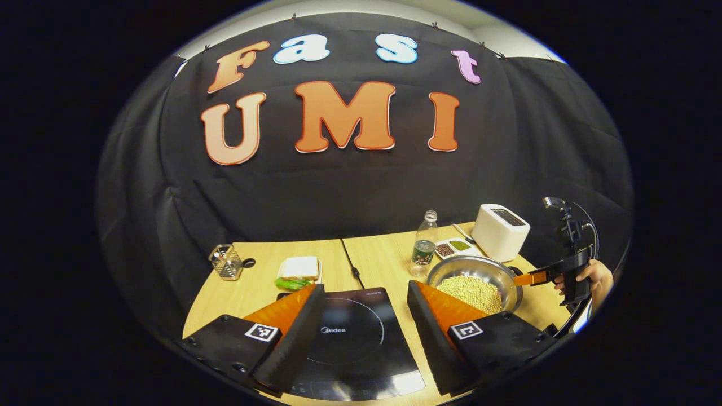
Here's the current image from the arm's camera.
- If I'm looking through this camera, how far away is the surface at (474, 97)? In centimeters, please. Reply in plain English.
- The distance from the camera to the surface at (474, 97) is 56.3 cm.
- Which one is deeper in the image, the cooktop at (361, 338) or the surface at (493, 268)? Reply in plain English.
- Out of the surface at (493, 268) and the cooktop at (361, 338), the one further from the camera is the surface at (493, 268).
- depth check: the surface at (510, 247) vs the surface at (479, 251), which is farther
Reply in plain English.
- Depth comparison of the surface at (510, 247) and the surface at (479, 251): the farther is the surface at (479, 251).
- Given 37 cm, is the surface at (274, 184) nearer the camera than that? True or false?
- False
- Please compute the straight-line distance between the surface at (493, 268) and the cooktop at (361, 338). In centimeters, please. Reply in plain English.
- The surface at (493, 268) and the cooktop at (361, 338) sit about 42.7 cm from each other.
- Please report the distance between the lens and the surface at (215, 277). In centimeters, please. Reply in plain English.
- From where the picture was taken, the surface at (215, 277) is about 42.0 cm away.
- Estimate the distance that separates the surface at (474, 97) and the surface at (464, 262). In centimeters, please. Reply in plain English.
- The straight-line distance between the surface at (474, 97) and the surface at (464, 262) is 80.2 cm.
